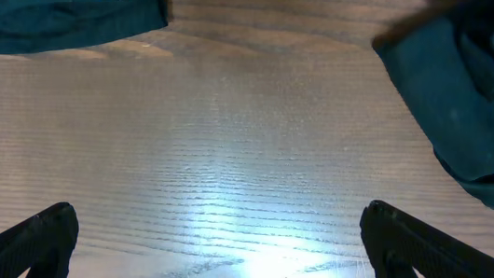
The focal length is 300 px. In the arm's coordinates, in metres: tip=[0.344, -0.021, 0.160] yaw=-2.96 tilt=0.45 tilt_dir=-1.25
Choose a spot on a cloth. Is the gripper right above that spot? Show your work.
Cloth: at (451, 63)
Where the gripper would land: (233, 147)
Gap right in the image ≈ 0.164 m
Gap up in the image ≈ 0.069 m
Image right, in the arm's axes = (cos(yaw), sin(yaw)) = (cos(-2.96), sin(-2.96)) = (-0.984, -0.181)
Image up, in the arm's axes = (-sin(yaw), cos(yaw)) = (0.181, -0.984)
Move = gap right × image right + gap up × image up = 0.164 × (-0.984, -0.181) + 0.069 × (0.181, -0.984) = (-0.149, -0.098) m
Target = tip + move = (0.344, -0.021) + (-0.149, -0.098) = (0.195, -0.119) m
Length of the move = √((-0.149)² + (-0.098)²) = 0.178 m
Lined up (within 0.02 m)? 0.178 ≥ 0.02, so no
